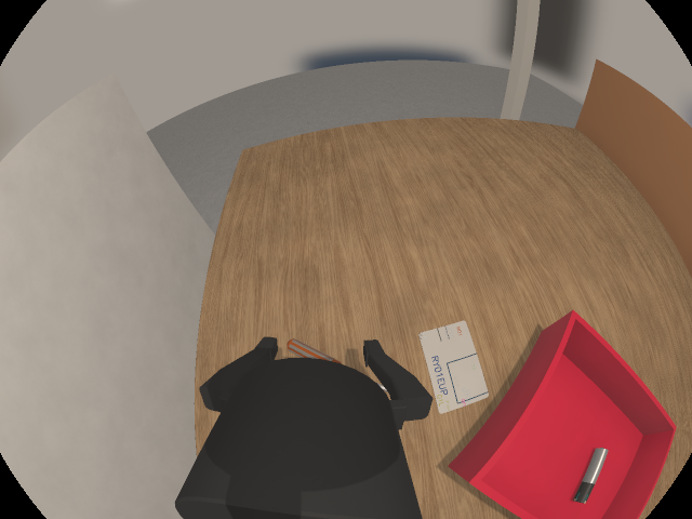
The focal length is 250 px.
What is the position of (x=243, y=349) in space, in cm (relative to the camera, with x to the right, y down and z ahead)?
(-11.4, 10.1, 24.6)

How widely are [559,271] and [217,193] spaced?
1.754m

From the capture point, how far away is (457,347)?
0.723 ft

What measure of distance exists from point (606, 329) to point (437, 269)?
0.267 meters

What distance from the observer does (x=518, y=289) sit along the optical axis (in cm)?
24.4

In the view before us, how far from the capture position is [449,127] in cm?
46.2

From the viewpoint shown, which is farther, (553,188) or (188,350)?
(188,350)

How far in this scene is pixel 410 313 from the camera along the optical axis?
9.83 inches

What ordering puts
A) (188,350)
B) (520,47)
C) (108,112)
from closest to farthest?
(108,112) → (188,350) → (520,47)

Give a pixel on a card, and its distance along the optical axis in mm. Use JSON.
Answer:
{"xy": [453, 367], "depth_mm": 210}

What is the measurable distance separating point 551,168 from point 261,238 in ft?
1.883

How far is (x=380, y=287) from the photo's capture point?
27.1cm

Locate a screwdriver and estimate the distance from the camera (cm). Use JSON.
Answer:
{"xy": [310, 353], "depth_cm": 22.5}

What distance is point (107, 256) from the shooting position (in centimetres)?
29.6

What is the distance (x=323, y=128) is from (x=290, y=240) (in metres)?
1.786

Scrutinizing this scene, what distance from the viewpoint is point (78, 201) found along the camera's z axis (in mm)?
227

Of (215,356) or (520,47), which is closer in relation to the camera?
(215,356)

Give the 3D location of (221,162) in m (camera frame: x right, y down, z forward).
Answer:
(-1.015, -0.786, 1.723)

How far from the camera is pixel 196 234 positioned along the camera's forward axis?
2.038ft
